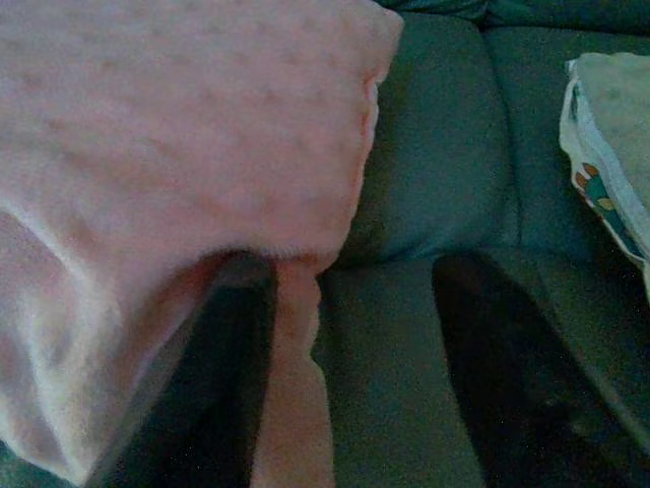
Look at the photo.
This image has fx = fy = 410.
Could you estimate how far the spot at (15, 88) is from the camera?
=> 0.110 m.
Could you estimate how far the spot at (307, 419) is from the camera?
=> 0.104 m.
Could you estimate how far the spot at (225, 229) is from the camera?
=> 0.103 m.
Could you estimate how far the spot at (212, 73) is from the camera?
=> 0.140 m.
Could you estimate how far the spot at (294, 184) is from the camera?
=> 0.130 m.
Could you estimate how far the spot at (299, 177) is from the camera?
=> 0.134 m.
